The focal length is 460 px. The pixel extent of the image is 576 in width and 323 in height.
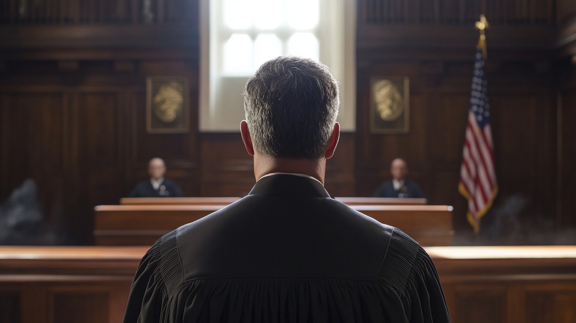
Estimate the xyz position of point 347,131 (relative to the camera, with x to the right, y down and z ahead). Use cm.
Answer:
(94, -48, 719)

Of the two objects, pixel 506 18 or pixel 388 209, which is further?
pixel 506 18

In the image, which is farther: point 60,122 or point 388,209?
point 60,122

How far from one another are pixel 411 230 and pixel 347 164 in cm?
434

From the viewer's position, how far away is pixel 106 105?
7676mm

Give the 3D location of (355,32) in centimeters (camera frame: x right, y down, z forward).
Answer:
(106, -203, 722)

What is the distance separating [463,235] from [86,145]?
21.2 ft

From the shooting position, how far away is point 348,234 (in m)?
0.92

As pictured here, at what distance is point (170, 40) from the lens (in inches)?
292

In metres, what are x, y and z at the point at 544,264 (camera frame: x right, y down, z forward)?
(1.16, 0.47, 2.06)

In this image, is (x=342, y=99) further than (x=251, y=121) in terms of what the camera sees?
Yes

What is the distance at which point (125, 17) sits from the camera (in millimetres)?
7504

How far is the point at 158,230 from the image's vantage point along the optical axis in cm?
288

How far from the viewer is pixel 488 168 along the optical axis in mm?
7105

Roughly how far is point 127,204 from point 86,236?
4.04 metres

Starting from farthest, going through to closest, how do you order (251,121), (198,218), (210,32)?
(210,32), (198,218), (251,121)

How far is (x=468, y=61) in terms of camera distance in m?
7.52

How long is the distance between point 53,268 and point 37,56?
6.63 metres

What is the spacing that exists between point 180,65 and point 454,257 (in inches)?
251

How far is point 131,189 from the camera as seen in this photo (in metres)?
7.56

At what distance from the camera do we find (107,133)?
7660 mm

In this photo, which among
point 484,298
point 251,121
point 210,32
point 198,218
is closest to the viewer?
point 251,121

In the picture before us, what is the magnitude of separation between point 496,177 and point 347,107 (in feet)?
9.33
